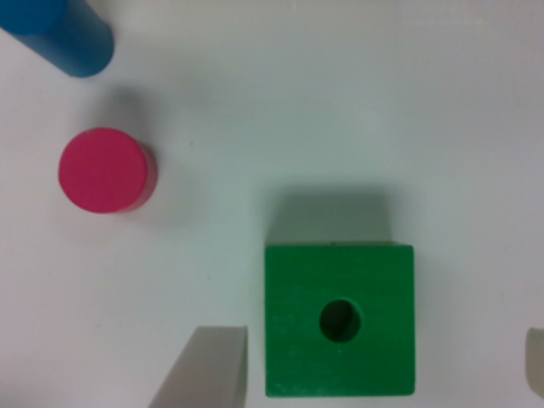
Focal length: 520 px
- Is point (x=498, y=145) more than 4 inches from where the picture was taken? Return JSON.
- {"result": true}
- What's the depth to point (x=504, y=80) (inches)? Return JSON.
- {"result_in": 9.5}
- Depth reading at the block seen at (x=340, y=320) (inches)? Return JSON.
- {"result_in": 9.1}
